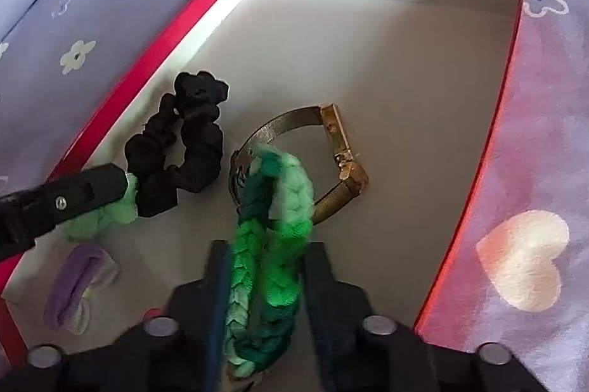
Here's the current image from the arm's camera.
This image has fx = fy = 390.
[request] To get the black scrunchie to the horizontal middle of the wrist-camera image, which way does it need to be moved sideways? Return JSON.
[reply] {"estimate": "right"}
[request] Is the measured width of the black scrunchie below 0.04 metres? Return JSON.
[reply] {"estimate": false}
